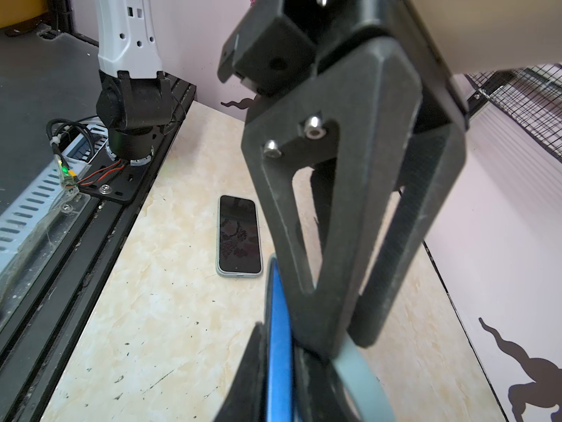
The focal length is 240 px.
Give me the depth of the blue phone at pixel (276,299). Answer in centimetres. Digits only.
8.7
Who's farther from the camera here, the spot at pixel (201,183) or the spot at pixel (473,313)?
spot at pixel (473,313)
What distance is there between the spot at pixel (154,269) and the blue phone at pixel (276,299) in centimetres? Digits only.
30.3
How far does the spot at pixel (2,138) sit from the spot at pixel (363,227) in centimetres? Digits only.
51.3
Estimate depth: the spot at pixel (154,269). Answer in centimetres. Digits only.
32.9
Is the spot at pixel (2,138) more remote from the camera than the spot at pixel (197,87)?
no
